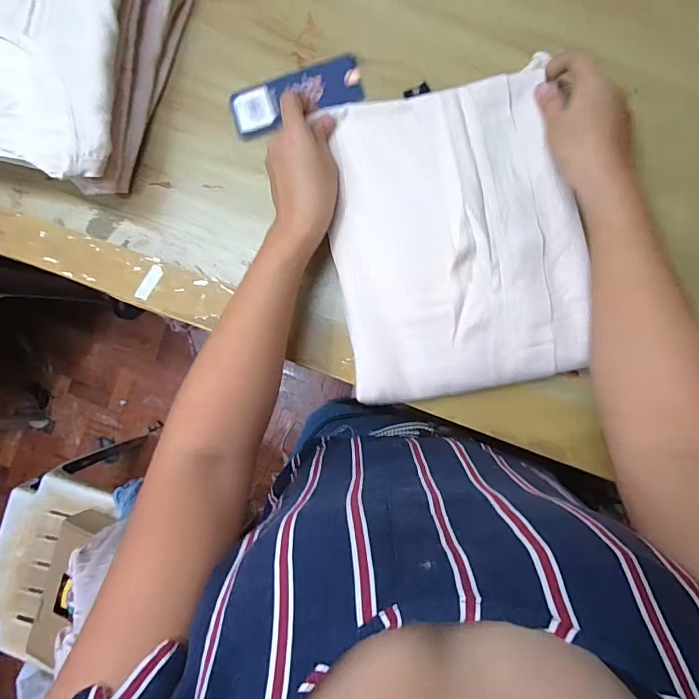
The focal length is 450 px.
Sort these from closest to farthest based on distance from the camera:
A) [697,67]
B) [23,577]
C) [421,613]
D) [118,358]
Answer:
[421,613], [697,67], [23,577], [118,358]

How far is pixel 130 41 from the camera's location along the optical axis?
0.381m

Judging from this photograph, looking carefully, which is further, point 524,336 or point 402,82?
point 402,82

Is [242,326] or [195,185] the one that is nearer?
[242,326]

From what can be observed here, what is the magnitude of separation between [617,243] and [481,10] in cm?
25.9

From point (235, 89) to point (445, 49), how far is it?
19.6cm

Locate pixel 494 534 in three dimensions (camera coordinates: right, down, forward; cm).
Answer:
(7.2, 9.2, 22.4)

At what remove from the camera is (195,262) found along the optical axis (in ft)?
1.364

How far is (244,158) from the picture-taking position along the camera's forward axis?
0.421 metres

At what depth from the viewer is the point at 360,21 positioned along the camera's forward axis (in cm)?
41.3

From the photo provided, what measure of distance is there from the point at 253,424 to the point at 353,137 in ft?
0.827

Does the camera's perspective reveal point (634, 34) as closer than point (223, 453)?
No

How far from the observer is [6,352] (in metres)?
1.253

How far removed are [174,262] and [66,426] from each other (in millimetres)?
1180

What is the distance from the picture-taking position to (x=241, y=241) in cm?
42.0

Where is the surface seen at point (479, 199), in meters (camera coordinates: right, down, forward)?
(0.104, -0.121, 0.361)

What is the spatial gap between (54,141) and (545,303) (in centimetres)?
41.5

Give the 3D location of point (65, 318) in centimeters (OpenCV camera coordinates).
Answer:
(-85.5, -9.4, 135.4)

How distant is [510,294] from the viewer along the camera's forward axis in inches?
14.15

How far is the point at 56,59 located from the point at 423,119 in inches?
11.70

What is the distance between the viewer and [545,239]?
369mm

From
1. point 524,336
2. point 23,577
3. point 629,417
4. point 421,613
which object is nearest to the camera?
point 421,613

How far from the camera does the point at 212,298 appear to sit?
41.5 centimetres
